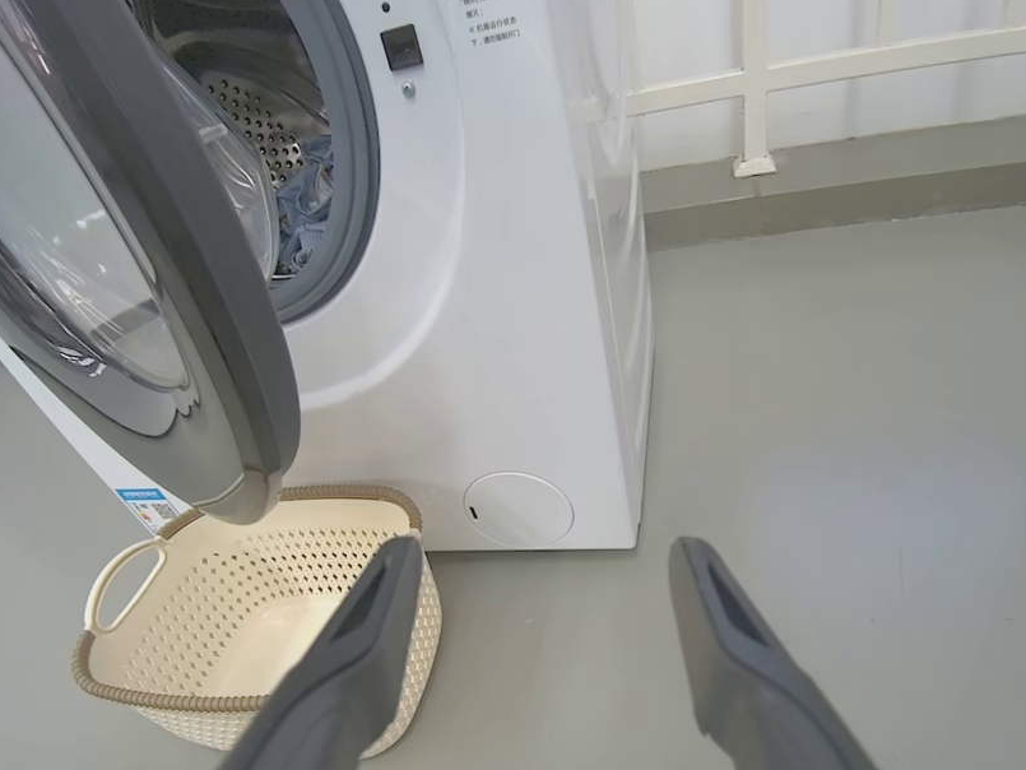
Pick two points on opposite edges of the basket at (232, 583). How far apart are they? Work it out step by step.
True span ≈ 23.5 cm
Endpoints: (125, 704), (319, 486)
Span in pixels = √((319 - 125)² + (704 - 486)²) = 292 px
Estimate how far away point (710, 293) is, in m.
1.01
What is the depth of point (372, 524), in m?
0.60
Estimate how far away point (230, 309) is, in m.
0.25
